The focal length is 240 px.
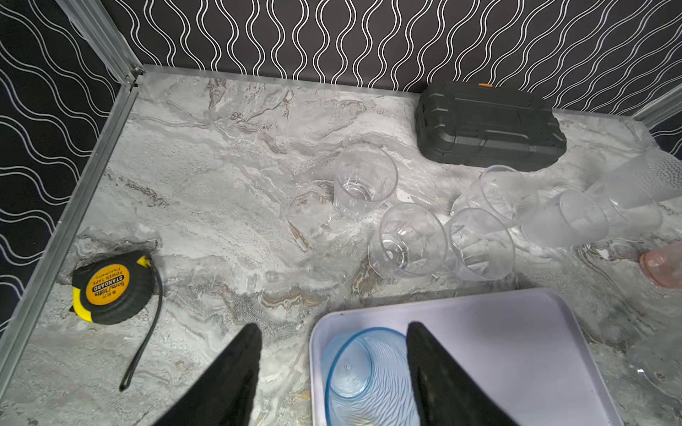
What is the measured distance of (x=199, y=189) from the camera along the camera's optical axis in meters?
0.358

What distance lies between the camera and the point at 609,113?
24.11 inches

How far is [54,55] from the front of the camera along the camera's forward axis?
0.347 m

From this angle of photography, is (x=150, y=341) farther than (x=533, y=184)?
No

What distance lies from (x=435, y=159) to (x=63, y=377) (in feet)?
1.827

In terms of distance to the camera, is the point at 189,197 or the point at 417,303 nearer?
the point at 417,303

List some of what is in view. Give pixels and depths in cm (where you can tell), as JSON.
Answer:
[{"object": "tape measure", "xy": [111, 287], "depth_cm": 26.1}, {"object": "blue glass", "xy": [362, 376]}]

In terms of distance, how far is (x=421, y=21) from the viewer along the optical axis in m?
0.425

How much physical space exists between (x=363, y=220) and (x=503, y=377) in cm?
26.2

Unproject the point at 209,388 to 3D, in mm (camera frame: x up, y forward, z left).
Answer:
(-47, 64, 34)

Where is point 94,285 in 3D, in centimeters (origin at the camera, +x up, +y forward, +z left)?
(-8.7, 26.0, 26.3)

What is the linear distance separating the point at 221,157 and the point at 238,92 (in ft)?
0.455

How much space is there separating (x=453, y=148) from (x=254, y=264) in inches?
13.97

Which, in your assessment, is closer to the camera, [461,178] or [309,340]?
[309,340]

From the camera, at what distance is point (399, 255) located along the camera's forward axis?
35.9 centimetres

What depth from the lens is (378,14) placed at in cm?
41.5

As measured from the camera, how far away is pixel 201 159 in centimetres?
37.8

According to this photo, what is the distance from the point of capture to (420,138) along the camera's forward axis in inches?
17.49
